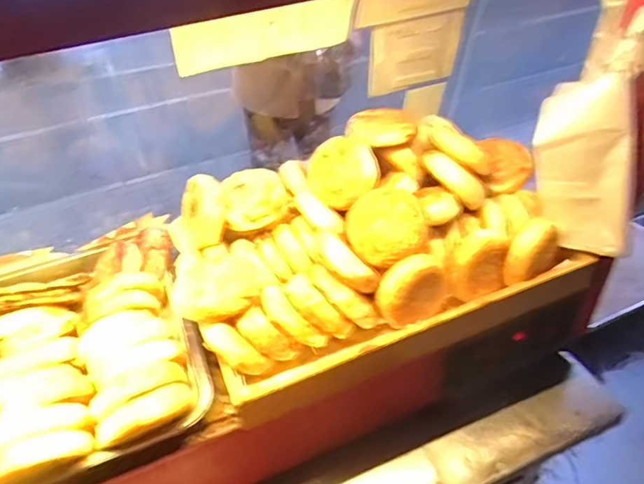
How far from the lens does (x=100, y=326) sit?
0.59m

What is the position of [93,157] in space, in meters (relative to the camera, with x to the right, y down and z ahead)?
(-0.405, -0.149, 0.844)

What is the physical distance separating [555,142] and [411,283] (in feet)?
0.93

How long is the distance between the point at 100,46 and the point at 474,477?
0.89m

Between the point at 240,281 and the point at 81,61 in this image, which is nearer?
the point at 240,281

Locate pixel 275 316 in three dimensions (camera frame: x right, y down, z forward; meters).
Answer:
(-0.055, 0.090, 0.567)

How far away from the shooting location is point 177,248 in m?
0.72

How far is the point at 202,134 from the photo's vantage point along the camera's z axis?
0.80 meters

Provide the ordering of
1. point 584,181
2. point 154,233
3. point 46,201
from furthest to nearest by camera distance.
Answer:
point 46,201, point 154,233, point 584,181

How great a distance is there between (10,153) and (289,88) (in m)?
1.09

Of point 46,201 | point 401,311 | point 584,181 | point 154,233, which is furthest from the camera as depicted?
point 46,201

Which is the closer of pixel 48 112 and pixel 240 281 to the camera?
pixel 240 281

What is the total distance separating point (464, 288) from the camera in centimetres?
62.5

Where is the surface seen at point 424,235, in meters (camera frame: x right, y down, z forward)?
(0.129, -0.008, 0.602)

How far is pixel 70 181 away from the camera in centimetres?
84.0

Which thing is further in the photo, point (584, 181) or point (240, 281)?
point (584, 181)

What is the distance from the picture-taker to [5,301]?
0.63 meters

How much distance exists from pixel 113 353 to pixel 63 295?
6.01 inches

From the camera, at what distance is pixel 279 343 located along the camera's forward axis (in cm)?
57.0

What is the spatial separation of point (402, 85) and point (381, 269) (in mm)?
336

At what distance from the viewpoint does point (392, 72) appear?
2.645 ft

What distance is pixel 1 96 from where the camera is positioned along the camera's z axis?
801 millimetres

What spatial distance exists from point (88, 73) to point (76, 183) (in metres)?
0.19
